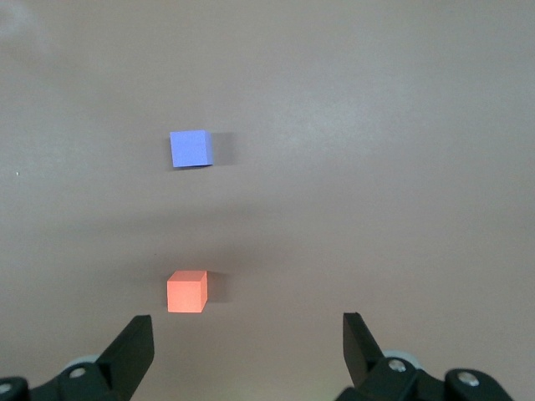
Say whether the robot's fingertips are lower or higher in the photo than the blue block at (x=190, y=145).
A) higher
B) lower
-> B
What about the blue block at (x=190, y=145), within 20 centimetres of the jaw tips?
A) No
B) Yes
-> A
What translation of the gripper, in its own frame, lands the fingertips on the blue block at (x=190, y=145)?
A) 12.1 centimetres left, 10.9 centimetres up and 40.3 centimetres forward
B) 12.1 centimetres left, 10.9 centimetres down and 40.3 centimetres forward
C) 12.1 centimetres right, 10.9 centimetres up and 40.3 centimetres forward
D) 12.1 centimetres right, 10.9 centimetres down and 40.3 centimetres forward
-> A
